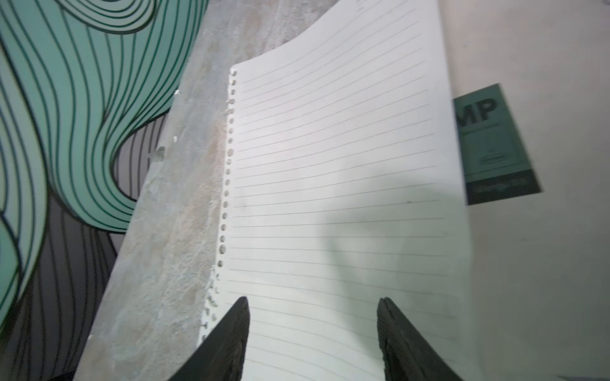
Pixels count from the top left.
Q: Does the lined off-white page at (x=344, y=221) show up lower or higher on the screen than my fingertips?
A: higher
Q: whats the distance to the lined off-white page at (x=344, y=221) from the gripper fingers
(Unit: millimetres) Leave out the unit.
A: 60
